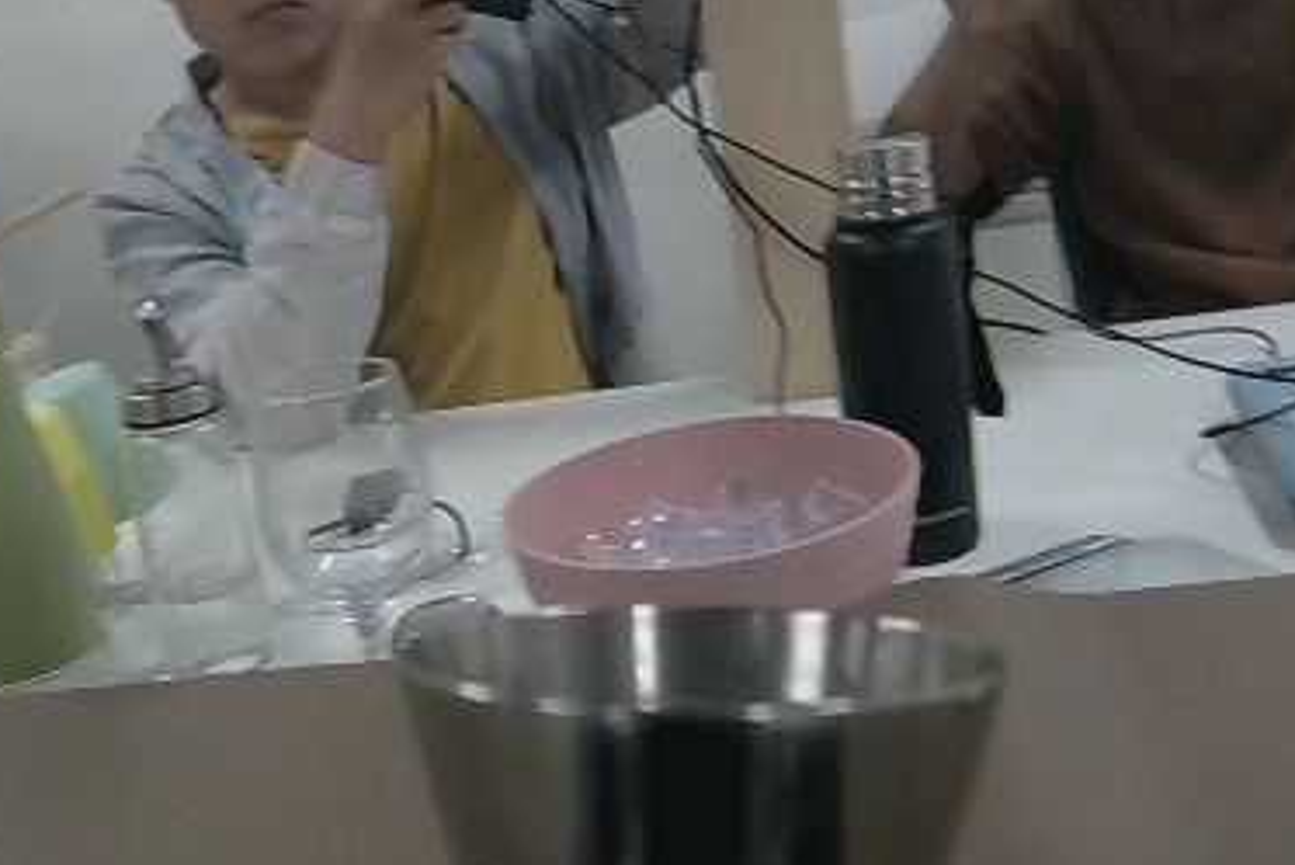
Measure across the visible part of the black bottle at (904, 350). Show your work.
Physical size ≈ 7.0 cm
Opposite edges: (837, 356), (965, 345)
Apparent size = √((965 - 837)² + (356 - 345)²) = 128 px
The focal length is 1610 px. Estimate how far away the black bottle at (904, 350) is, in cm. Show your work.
Depth = focal length · physical size / apparent size = 1610 · 7.0 / 128 = 88.0 cm
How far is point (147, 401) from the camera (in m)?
0.849
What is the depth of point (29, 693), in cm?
71.6
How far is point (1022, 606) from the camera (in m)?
0.567
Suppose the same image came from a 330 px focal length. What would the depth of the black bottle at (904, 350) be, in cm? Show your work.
Depth = focal length · physical size / apparent size = 330 · 7.0 / 128 = 18.0 cm
